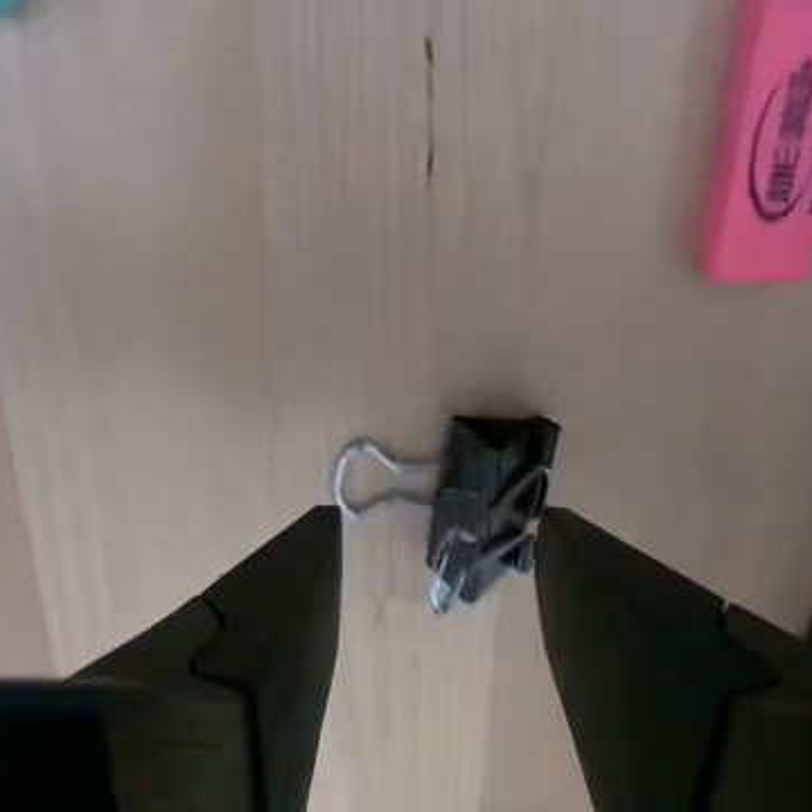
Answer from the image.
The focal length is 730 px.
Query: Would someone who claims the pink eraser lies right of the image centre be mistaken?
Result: no
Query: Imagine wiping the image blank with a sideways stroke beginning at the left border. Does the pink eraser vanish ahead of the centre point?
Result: no
